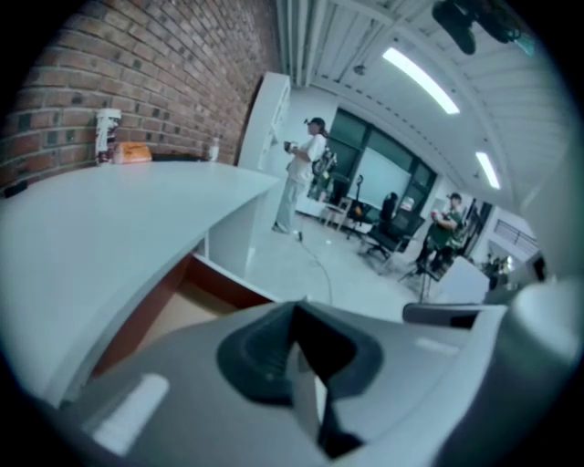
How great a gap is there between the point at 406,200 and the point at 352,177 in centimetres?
140.2

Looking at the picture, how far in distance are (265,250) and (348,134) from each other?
301.7 cm

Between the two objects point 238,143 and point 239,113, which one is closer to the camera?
point 239,113

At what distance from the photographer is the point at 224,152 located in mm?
1146

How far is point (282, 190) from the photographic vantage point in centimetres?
157.1

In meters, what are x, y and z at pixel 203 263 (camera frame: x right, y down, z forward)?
(-0.192, 0.062, 0.265)

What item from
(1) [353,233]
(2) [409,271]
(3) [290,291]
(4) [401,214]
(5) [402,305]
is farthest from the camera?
(1) [353,233]

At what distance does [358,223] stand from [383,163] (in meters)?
1.658

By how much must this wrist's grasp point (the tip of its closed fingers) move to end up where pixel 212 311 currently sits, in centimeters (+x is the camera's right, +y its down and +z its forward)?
(-20.1, 13.1, 16.7)

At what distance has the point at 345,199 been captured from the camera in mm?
2673

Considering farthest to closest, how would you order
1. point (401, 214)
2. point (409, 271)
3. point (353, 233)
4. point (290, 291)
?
point (353, 233)
point (409, 271)
point (401, 214)
point (290, 291)

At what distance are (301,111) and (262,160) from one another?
155.8cm

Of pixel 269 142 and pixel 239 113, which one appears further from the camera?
pixel 269 142

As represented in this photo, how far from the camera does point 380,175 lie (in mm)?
2900

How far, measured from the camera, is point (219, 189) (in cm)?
29.4

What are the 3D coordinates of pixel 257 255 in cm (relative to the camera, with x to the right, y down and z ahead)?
(-32.9, 20.0, 125.7)

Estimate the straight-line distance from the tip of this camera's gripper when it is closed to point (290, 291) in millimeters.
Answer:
980

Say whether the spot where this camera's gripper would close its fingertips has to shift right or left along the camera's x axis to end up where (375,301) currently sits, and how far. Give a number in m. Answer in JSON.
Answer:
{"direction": "right", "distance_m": 0.822}

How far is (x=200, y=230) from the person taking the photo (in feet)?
0.431

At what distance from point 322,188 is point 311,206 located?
0.512 metres

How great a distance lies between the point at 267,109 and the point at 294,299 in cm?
184.3

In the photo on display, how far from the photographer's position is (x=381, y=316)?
1034mm

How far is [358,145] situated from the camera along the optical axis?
103.29 inches

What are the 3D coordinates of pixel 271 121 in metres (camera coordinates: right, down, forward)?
(-0.230, -1.205, 1.221)

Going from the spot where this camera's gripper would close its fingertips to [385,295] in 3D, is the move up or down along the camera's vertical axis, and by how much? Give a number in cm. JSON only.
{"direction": "down", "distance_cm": 63.9}

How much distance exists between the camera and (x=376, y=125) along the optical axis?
235.7 cm

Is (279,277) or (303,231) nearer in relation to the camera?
(279,277)
